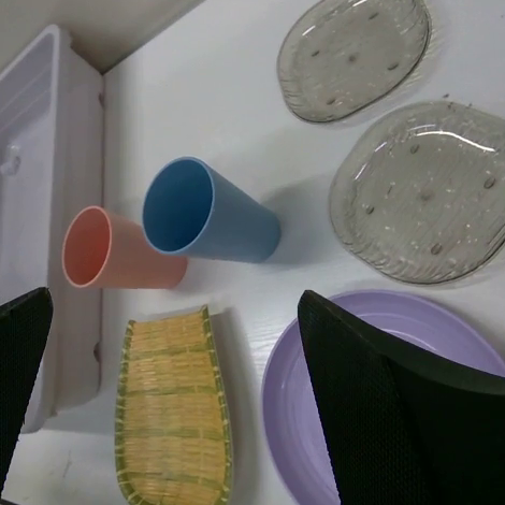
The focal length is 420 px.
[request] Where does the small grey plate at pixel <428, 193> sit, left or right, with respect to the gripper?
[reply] Right.
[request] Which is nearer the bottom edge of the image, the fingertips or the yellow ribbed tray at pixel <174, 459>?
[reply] The yellow ribbed tray at pixel <174, 459>.
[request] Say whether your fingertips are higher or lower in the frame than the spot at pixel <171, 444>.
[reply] Higher.
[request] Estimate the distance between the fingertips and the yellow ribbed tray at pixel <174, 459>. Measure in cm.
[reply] 37.6 cm.
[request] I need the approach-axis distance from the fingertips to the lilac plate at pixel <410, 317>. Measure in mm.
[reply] 85 mm.
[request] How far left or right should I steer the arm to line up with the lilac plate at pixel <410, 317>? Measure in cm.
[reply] 17.6 cm right.
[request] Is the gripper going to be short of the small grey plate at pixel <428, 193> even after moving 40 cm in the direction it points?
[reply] No.
